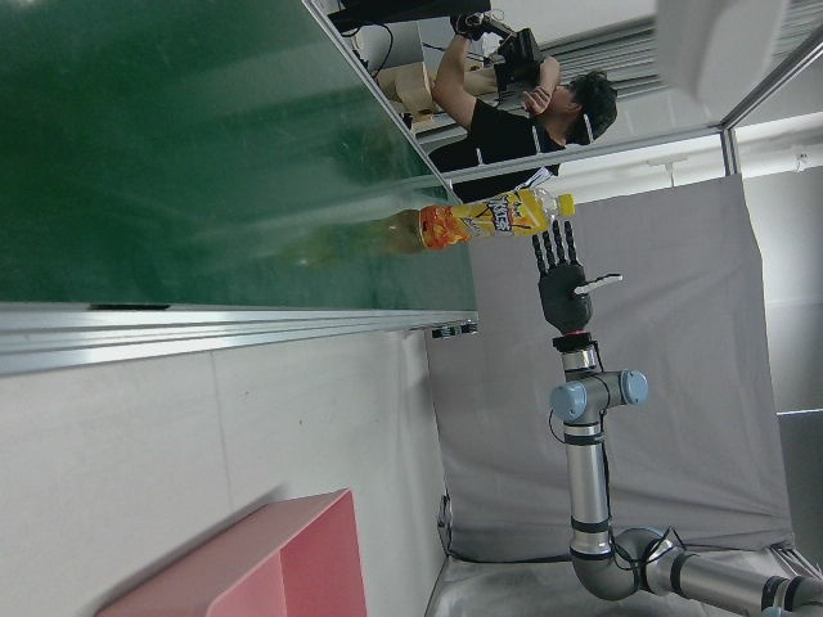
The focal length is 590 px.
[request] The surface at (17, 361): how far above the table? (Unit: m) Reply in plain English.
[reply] Measured up from the table, the surface at (17, 361) is at 0.00 m.
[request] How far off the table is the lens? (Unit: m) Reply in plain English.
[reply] The lens's height over the table is 0.14 m.
